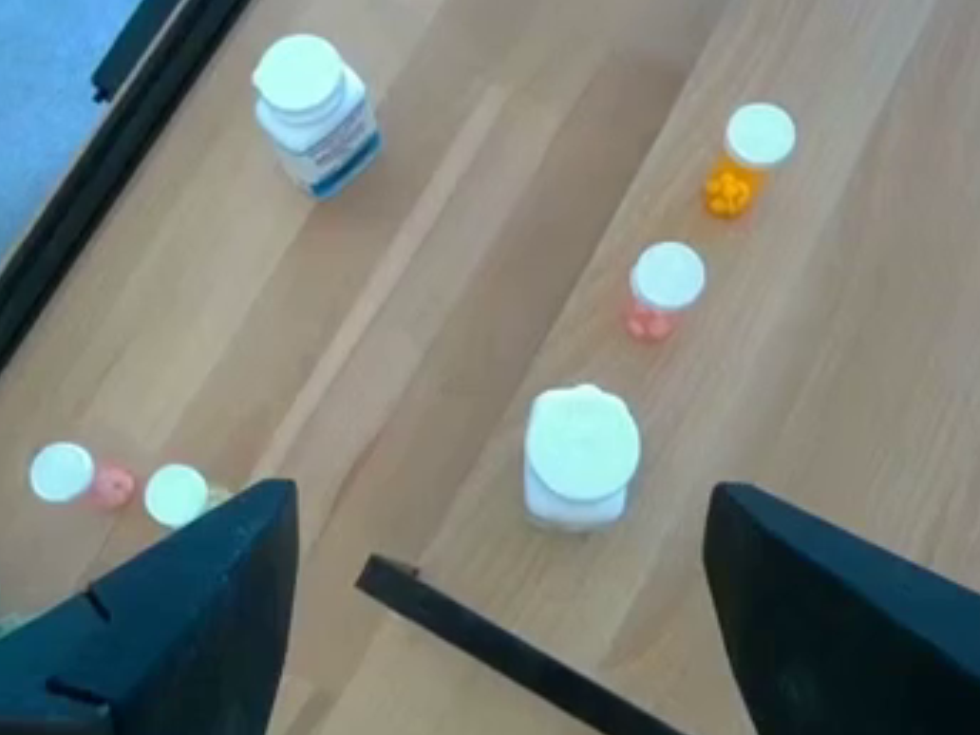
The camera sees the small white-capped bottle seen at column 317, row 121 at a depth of 0.431m.
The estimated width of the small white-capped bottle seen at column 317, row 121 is 0.050m.
